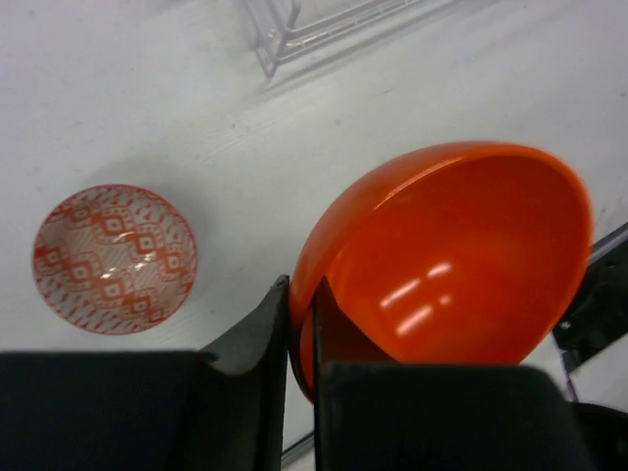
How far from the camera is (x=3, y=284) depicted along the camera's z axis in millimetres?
322

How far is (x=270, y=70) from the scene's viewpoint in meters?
0.355

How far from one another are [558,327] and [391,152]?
0.300 metres

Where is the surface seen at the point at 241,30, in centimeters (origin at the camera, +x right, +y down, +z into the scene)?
(-7.2, -19.1, 34.9)

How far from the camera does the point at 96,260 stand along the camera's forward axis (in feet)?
1.071

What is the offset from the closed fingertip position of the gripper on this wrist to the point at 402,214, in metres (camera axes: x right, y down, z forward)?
(0.041, -0.034, 0.004)

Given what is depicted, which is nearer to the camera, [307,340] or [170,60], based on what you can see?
[307,340]

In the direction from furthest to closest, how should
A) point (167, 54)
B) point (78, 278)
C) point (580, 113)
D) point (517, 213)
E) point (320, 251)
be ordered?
point (580, 113) > point (167, 54) > point (78, 278) > point (517, 213) > point (320, 251)

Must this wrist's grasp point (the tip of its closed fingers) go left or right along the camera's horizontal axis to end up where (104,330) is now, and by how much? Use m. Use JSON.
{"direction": "left", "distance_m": 0.160}

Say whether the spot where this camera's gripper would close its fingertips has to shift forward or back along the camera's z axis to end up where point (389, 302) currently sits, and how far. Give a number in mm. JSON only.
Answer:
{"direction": "forward", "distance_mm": 21}

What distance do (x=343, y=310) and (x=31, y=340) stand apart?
35.1 centimetres

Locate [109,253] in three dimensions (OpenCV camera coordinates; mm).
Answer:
(-184, 13, 331)

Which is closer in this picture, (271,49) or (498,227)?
(498,227)

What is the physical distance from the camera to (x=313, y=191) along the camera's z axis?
379mm

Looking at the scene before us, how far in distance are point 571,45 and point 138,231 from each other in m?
0.505

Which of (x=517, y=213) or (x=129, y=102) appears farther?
(x=129, y=102)

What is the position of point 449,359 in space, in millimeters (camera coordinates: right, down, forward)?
(57, 53, 166)

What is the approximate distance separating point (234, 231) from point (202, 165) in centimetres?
6.7

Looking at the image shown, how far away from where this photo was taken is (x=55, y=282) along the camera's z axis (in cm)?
29.3

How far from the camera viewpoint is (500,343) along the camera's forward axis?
16.2 centimetres

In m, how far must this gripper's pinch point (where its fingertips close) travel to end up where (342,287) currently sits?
0.019

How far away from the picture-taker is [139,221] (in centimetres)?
33.1

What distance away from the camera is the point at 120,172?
336 millimetres

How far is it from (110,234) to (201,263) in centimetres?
8.1

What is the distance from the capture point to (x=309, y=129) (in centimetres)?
37.2

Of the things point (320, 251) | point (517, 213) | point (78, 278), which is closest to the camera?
point (320, 251)

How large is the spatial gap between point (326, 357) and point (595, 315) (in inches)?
20.50
